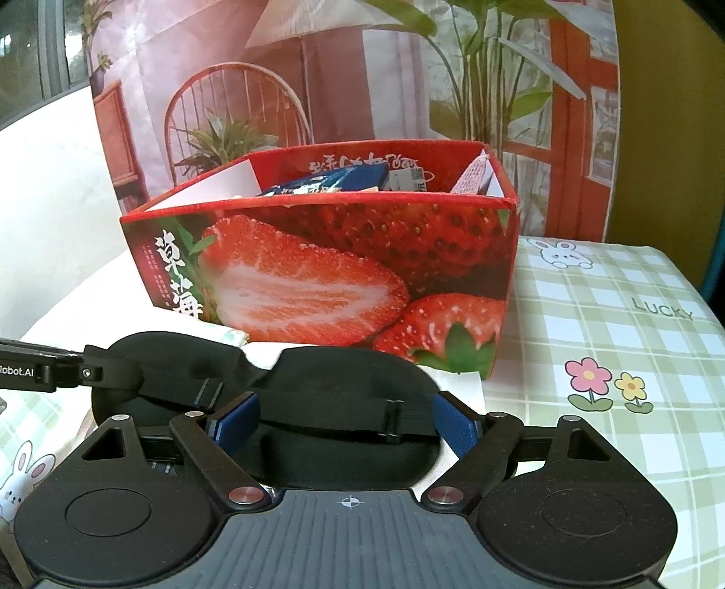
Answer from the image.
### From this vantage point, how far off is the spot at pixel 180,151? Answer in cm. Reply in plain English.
The range from the camera to the spot at pixel 180,151 is 70.1 cm.

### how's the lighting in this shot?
it's bright enough to see everything clearly.

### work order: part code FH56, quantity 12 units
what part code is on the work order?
the part code is FH56.

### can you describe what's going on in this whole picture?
a gripper with blue pads is close to a black padded item with straps on a table with a green and white checked cloth. behind it is an open red box printed with strawberries, with a blue packet and some other things inside. the backdrop shows a room with a chair, plants and a reddish door.

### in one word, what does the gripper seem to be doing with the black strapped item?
grasping

